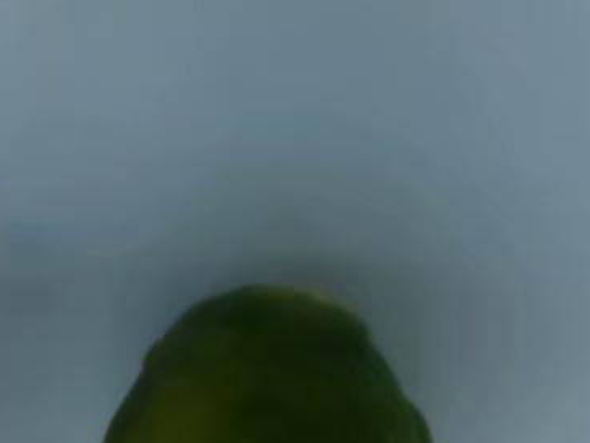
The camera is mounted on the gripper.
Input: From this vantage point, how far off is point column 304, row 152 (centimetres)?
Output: 20.1
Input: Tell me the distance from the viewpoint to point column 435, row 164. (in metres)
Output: 0.201
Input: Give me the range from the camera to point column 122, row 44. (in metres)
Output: 0.199
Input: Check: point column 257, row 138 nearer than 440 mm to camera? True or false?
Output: true
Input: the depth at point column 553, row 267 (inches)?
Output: 8.0
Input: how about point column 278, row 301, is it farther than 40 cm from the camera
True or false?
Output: false
